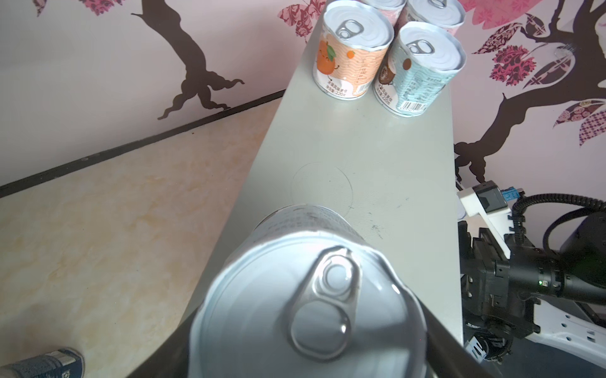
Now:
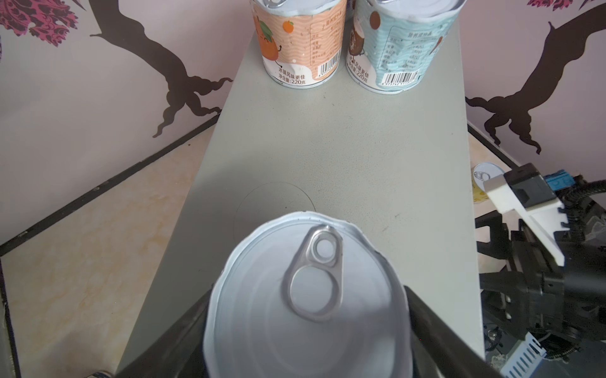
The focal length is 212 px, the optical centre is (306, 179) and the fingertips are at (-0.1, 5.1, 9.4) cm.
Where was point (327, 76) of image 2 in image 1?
[361, 94]
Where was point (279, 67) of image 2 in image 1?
[329, 80]
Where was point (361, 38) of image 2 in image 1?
[393, 74]
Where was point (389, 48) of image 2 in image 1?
[412, 84]
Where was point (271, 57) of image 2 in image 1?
[326, 72]
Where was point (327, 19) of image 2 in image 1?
[376, 55]
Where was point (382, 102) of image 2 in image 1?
[397, 121]
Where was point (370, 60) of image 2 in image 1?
[396, 90]
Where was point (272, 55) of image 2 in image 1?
[327, 70]
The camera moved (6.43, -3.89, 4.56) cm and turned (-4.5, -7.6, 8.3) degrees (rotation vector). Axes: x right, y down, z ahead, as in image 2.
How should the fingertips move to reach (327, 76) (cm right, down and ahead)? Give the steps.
Same point in image 1: (361, 94)
Lens distortion: small
With the camera's turn undone = (361, 94) rotated by (4.5, 7.6, -8.3) degrees = (379, 60)
Disparity in x = 379 - 327 = 52 px
Pixels from centre = 379 - 306 = 73 px
Depth = (focal length * move right - pixels from centre * move ahead) / disparity = (212 * 6.43 - 73 * 4.56) / 52 = (1363.16 - 332.88) / 52 = 1030.28 / 52 = 19.8 cm
Right of the camera ~ 2.0 cm
Down from the camera ~ -9.0 cm
Offset = (right, down, depth) - fingertips = (2.0, -9.0, 19.8) - (-0.1, 5.1, 9.4) = (2.1, -14.1, 10.4) cm
Is that point where the fingertips would close? no
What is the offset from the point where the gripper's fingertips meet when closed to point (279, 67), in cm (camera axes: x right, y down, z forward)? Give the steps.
Same point in image 1: (329, 80)
Lens distortion: small
With the camera's turn undone = (329, 80) rotated by (4.5, 7.6, -8.3) degrees = (343, 52)
Disparity in x = 343 - 279 = 64 px
Pixels from centre = 343 - 306 = 37 px
Depth = (focal length * move right - pixels from centre * move ahead) / disparity = (212 * 6.43 - 37 * 4.56) / 64 = (1363.16 - 168.72) / 64 = 1194.44 / 64 = 18.7 cm
Right of the camera ~ -2.4 cm
Down from the camera ~ -9.2 cm
Offset = (right, down, depth) - fingertips = (-2.4, -9.2, 18.7) - (-0.1, 5.1, 9.4) = (-2.3, -14.3, 9.3) cm
Is that point where the fingertips would close? no
